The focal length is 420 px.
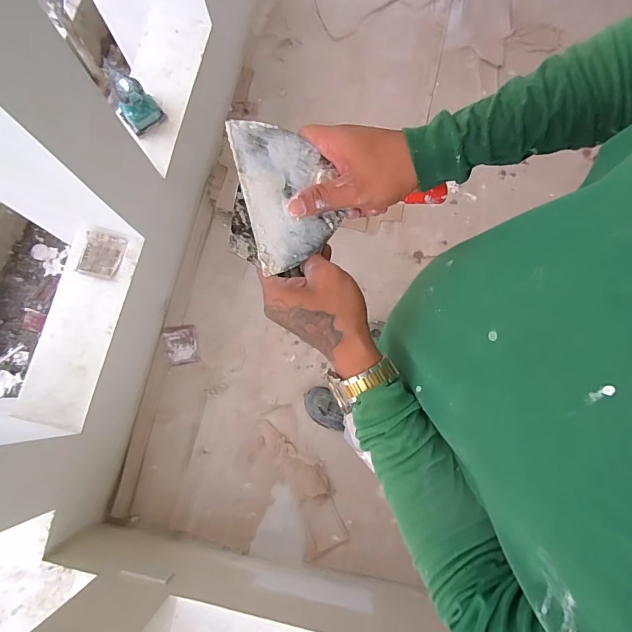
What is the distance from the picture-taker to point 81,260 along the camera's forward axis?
3.900 ft

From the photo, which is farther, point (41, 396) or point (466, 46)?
point (466, 46)

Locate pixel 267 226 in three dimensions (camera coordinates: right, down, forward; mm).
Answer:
(-43, -81, 381)

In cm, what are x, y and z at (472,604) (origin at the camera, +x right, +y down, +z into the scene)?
(11.3, 20.9, 30.6)

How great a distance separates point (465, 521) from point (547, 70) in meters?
0.37

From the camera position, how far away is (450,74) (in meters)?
1.69

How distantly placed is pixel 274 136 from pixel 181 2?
4.193ft

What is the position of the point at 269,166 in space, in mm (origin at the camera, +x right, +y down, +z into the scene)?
(-43, -137, 387)

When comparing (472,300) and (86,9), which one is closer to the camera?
(472,300)

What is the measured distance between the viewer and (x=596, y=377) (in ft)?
0.61

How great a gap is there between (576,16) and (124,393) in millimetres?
2311

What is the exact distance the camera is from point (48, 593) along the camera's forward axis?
1018 mm

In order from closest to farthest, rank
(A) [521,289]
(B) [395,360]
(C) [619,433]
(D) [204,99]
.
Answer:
(C) [619,433], (A) [521,289], (B) [395,360], (D) [204,99]

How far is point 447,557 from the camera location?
0.32 m

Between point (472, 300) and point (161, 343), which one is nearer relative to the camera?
point (472, 300)

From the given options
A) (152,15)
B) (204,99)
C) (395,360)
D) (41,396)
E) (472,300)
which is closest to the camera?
(472,300)

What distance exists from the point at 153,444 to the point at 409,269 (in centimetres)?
106.8

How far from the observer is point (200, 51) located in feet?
4.38

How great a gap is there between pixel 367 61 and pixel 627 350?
1868mm

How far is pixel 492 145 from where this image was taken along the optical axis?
0.36 meters

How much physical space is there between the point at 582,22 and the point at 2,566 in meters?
2.67

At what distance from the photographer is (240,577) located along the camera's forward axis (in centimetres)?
118.0

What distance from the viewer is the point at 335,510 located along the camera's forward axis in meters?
1.39
